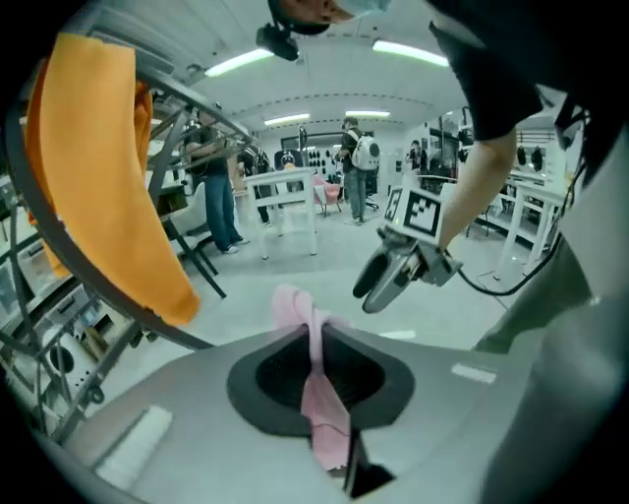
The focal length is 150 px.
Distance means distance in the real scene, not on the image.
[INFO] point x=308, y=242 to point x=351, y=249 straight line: 1.7 feet
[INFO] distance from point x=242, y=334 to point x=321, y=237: 4.6 feet
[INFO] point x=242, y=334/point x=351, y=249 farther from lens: point x=351, y=249
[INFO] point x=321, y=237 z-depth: 6.1 feet
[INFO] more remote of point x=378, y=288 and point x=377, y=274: point x=377, y=274
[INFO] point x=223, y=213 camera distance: 5.7 feet
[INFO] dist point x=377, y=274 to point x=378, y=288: 0.2 feet
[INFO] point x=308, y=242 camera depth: 5.7 feet
